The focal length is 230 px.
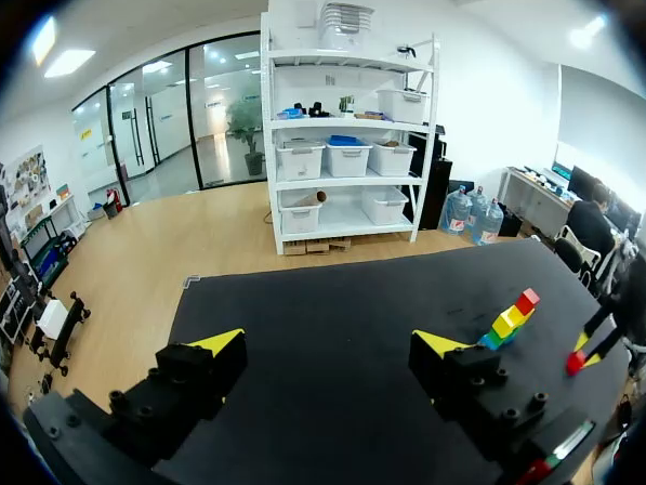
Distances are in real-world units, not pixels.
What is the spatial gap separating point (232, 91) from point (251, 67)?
0.393m

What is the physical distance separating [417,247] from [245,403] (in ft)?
5.842

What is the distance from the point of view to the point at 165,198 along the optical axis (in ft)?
8.841

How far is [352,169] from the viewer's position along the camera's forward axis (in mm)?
1454

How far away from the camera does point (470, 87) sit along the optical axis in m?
1.491

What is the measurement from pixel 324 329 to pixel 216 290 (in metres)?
0.230

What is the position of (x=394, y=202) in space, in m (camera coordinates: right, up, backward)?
(0.545, 0.305, -1.669)

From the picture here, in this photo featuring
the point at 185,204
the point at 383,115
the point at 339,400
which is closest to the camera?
the point at 339,400

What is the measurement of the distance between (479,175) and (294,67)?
7.030 feet

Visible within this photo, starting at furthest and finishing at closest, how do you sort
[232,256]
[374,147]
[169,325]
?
1. [232,256]
2. [374,147]
3. [169,325]

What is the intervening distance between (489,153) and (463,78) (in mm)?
874

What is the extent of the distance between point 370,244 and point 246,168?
208.4 cm

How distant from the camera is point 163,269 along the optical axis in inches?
59.00

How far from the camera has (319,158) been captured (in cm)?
137.9

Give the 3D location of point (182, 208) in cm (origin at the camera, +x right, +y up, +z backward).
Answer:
(-172.4, 43.1, -239.2)

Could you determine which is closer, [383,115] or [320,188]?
[383,115]

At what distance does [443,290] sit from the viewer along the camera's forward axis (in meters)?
0.424

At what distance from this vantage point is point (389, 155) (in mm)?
1442

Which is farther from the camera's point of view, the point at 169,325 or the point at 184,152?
the point at 184,152

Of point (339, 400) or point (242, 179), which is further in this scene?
point (242, 179)

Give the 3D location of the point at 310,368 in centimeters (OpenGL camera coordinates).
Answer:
(-2.0, -18.4, -29.7)

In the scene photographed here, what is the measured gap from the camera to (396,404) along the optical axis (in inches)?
9.59

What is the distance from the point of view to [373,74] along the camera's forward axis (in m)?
1.461
